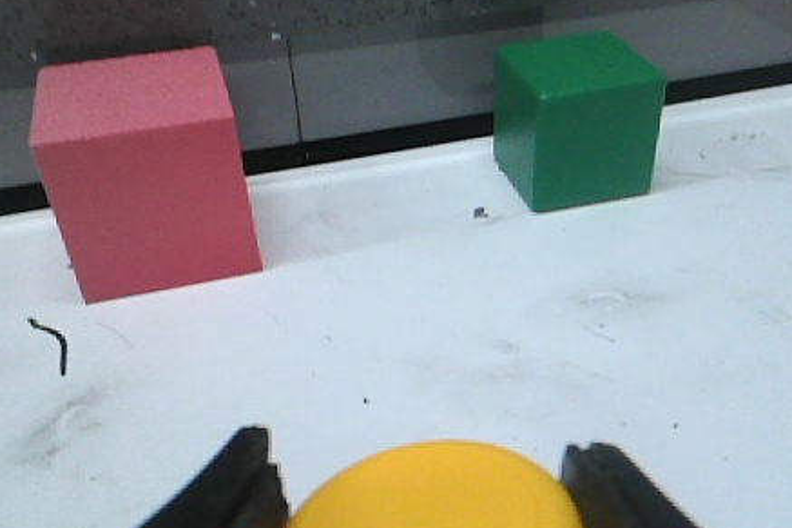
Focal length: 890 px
camera range to the pink cube seen at [135, 133]: 10 in
the green cube seen at [577, 97] distance from viewpoint: 12 in
the pink cube seen at [135, 133] physical width: 2 in
